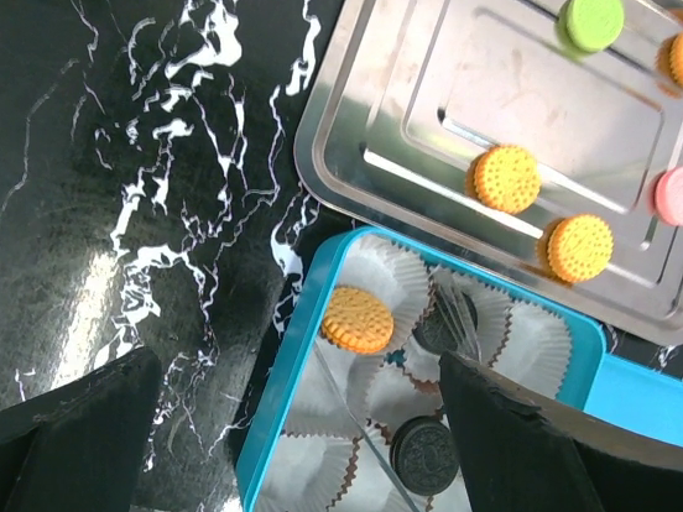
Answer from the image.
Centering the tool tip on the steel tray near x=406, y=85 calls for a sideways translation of 7 cm right.
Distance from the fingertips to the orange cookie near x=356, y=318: 14 cm.
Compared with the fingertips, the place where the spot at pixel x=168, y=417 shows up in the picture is lower.
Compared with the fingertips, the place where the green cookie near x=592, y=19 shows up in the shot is higher.
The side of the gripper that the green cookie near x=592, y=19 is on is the right.
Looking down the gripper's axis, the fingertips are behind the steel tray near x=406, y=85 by 24 cm.
